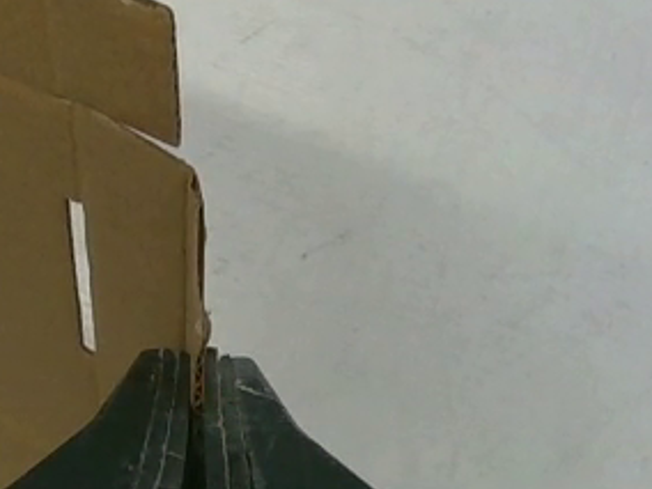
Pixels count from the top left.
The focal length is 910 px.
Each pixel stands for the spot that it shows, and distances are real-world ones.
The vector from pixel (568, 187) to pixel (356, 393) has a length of 13.1 cm.
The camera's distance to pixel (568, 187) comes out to 40.6 cm.
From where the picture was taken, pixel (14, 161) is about 15.3 cm away.
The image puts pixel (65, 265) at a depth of 16.1 cm.
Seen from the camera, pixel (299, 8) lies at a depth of 40.1 cm.
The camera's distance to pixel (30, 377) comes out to 18.9 cm.
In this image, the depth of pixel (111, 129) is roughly 13.4 cm.
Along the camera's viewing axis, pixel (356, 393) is 36.5 cm out.
